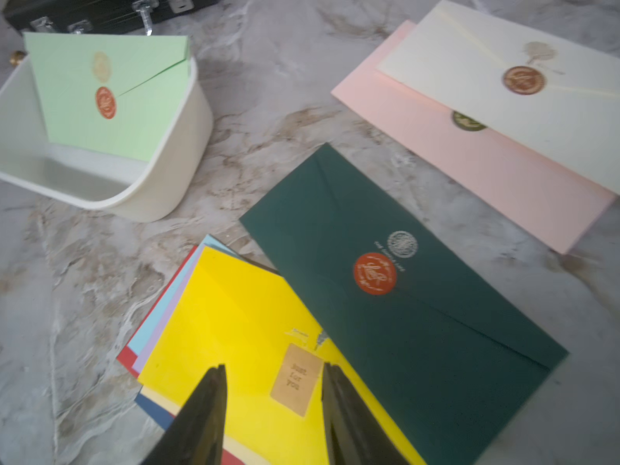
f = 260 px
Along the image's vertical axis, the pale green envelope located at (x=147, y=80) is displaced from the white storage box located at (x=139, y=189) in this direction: up.
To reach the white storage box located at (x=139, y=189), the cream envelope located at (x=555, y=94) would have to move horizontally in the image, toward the left.
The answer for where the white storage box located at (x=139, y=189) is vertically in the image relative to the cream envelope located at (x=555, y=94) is down.
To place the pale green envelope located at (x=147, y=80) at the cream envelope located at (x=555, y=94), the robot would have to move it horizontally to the right in the image.
